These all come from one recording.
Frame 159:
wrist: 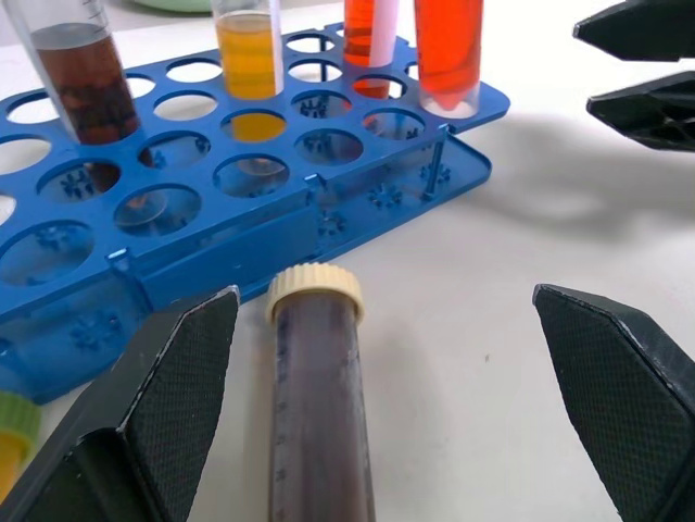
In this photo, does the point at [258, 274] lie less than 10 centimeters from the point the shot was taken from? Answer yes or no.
no
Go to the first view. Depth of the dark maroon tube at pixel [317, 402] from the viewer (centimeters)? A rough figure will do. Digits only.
12
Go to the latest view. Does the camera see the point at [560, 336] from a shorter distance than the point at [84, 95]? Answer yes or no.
yes
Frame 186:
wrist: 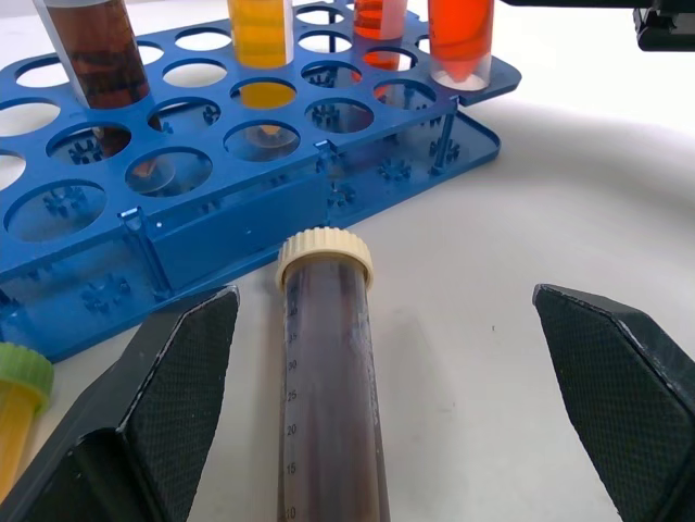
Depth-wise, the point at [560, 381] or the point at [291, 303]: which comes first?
point at [560, 381]
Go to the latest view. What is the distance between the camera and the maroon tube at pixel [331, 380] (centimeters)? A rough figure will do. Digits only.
12
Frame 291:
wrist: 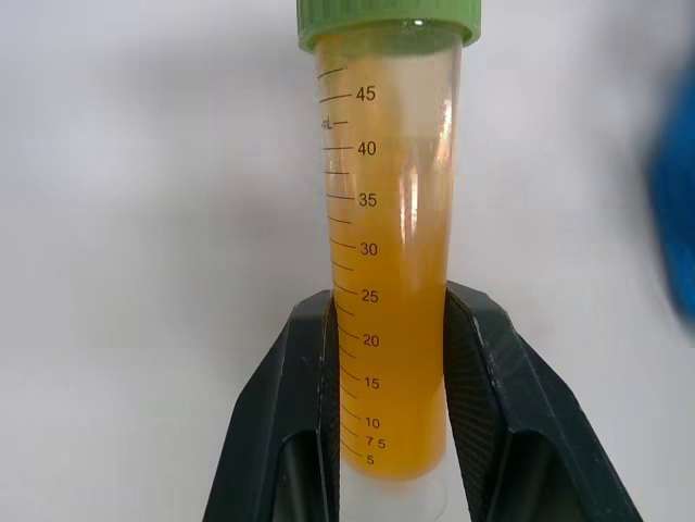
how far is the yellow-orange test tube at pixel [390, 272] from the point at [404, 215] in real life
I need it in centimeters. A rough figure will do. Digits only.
1
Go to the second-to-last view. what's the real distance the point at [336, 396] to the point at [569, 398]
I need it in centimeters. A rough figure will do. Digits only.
6
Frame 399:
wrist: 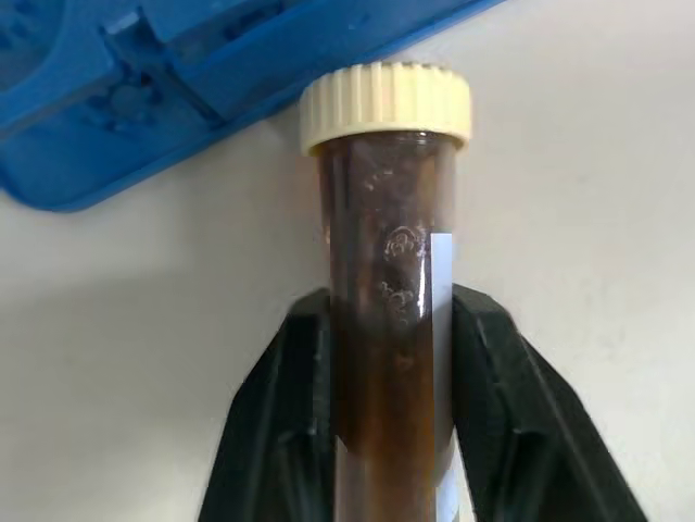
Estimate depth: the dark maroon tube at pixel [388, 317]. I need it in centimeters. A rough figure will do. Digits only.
8
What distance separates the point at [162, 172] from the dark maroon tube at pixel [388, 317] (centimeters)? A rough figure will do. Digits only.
7
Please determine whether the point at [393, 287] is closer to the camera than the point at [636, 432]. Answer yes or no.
yes
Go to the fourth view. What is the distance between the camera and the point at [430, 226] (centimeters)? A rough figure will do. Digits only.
8
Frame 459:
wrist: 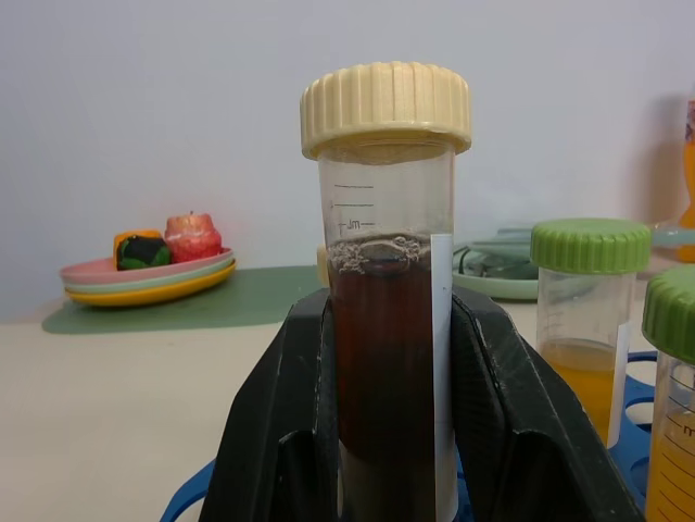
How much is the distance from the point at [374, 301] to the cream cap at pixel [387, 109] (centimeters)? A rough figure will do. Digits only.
3
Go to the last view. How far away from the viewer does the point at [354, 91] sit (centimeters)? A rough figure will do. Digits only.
7
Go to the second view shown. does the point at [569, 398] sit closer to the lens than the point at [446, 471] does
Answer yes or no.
yes
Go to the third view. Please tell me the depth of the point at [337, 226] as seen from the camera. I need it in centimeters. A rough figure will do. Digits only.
9
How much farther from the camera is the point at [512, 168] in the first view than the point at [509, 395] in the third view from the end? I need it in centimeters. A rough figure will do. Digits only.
18
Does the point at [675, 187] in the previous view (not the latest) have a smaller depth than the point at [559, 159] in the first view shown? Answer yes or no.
yes
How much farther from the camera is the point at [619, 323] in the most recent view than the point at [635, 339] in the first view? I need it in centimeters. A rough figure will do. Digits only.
7
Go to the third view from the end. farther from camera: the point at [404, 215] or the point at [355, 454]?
point at [355, 454]
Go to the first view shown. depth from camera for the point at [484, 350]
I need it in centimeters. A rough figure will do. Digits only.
16
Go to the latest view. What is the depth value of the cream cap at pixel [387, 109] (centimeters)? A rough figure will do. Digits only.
7
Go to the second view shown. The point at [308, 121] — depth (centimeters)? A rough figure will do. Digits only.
19
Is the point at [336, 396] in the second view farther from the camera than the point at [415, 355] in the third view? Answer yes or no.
yes
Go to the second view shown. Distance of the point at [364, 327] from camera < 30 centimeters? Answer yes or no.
yes
